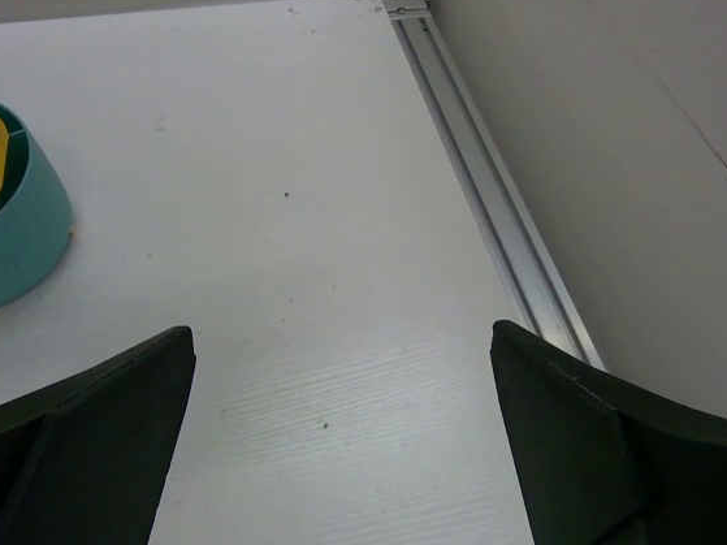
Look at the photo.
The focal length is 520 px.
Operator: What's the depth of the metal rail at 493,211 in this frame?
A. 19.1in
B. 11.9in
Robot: A. 19.1in
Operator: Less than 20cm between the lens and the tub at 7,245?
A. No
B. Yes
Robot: A. No
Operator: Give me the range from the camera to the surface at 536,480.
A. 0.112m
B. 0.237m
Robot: A. 0.112m
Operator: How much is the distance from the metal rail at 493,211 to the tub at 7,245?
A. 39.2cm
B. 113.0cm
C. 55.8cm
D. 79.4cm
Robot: A. 39.2cm
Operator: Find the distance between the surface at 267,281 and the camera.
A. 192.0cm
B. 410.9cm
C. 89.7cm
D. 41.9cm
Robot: D. 41.9cm
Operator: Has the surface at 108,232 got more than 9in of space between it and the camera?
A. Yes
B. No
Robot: A. Yes
